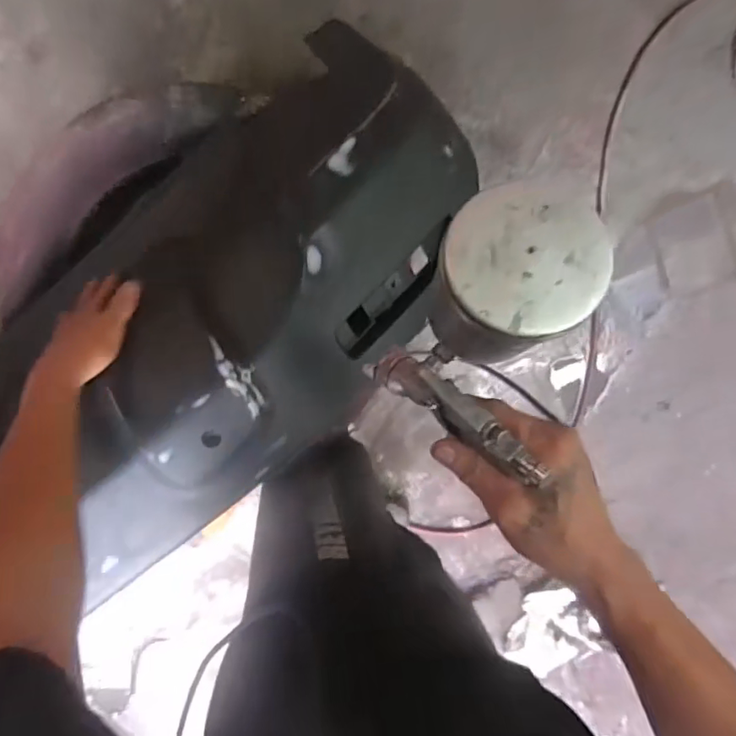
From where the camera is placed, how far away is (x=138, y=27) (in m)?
1.106

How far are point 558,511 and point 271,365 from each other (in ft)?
1.003

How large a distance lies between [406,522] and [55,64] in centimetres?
129.9

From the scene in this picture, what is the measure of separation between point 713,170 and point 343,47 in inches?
39.71

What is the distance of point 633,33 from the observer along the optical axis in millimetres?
1205

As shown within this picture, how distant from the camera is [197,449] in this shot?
0.520m

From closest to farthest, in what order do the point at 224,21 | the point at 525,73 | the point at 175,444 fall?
the point at 175,444 < the point at 224,21 < the point at 525,73

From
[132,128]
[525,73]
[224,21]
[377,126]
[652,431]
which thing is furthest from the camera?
[652,431]

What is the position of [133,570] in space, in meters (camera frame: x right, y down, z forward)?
(-0.249, 0.214, 0.547)

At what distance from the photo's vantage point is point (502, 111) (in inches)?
48.88

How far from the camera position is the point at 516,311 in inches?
10.32

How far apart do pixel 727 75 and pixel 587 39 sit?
338 mm

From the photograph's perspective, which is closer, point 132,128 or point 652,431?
point 132,128

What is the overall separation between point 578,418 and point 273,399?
3.340 feet

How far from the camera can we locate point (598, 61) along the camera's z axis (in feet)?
4.013

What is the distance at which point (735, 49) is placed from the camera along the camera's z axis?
1271mm

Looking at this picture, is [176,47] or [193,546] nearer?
[176,47]

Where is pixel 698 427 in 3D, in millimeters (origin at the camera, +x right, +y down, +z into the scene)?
(774, 143, 1350)

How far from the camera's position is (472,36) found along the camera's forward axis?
1.204 m

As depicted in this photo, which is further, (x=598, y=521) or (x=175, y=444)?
(x=175, y=444)

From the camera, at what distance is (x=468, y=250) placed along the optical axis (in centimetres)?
26.7

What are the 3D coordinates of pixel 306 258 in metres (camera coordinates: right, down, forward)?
(-0.063, -0.109, 0.537)

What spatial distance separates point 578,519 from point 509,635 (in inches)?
46.61
